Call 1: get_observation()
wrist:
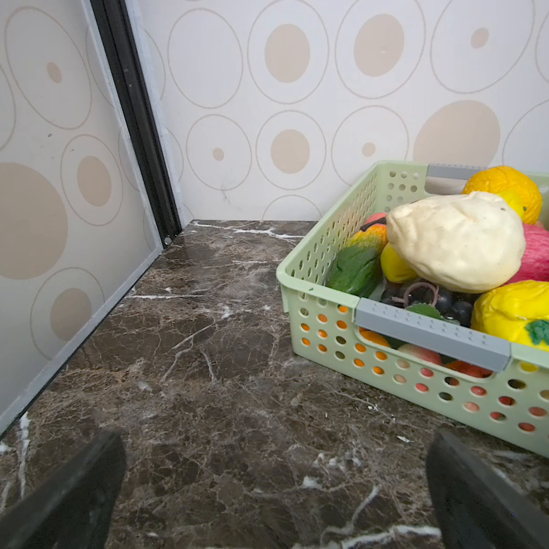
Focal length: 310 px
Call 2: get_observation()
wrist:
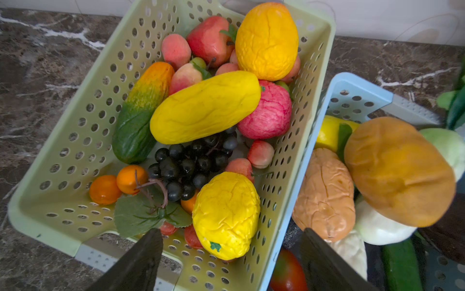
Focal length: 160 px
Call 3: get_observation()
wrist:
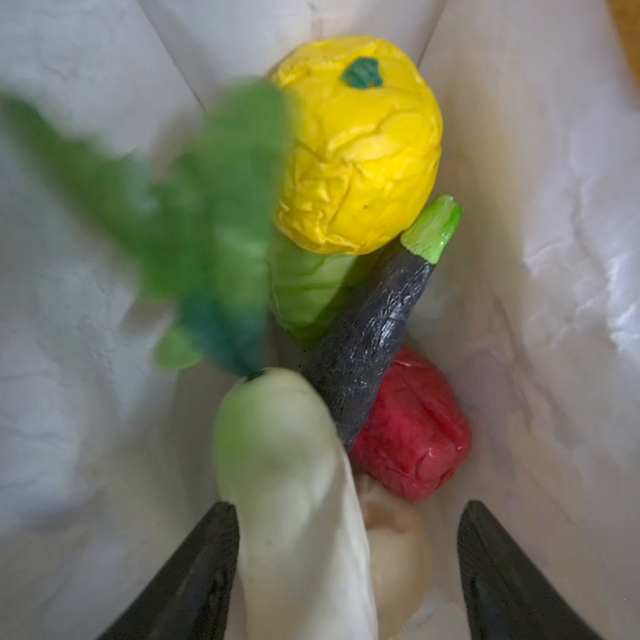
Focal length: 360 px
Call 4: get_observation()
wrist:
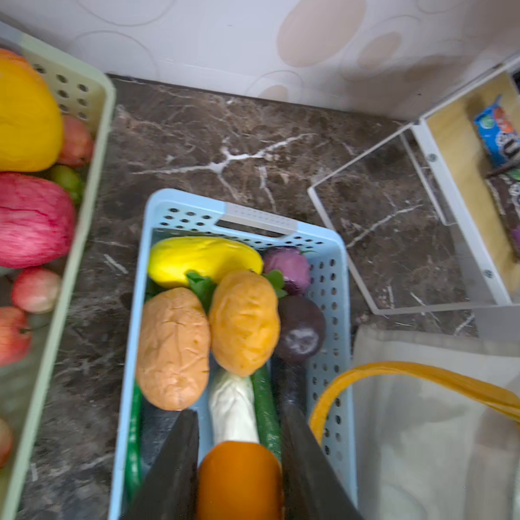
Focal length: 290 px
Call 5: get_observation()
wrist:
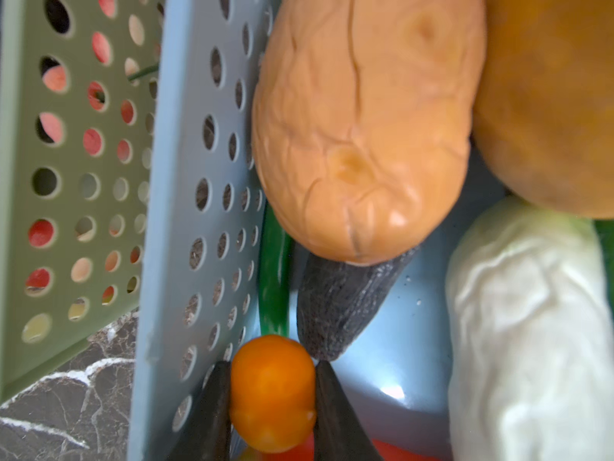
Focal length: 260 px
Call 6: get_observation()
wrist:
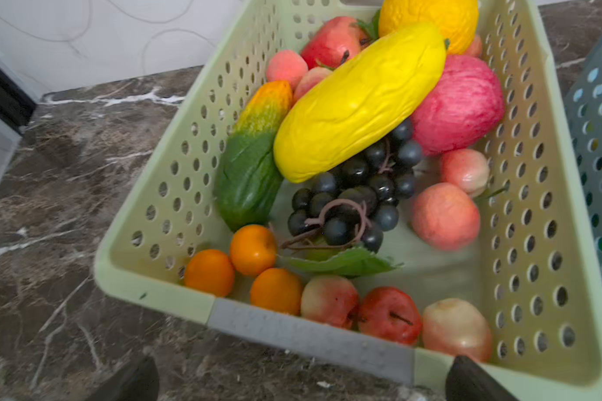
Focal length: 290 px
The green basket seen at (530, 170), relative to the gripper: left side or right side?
right

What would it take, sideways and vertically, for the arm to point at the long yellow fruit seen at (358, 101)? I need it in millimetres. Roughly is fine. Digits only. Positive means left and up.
[-36, 61]

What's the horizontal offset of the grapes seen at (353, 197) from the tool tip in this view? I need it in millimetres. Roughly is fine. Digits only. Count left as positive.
-33

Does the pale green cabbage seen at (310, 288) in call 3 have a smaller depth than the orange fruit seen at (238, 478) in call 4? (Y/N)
N

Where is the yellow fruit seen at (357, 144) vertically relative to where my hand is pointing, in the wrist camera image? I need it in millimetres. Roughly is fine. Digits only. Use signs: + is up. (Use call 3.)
84

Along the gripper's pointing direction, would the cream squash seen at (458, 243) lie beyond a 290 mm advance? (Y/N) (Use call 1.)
N

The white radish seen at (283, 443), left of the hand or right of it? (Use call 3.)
left

